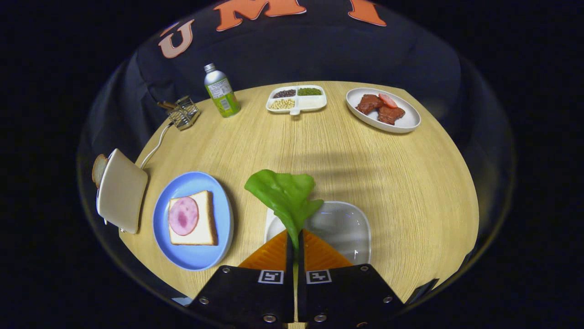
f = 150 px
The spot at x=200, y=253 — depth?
16.7 cm
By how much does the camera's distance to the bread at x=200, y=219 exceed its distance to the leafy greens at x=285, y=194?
3.5 cm
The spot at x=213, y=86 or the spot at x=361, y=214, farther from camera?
the spot at x=213, y=86
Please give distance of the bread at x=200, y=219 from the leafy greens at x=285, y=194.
15.5 cm
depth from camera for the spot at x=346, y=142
27.2 cm
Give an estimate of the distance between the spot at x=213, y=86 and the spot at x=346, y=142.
35.4 cm
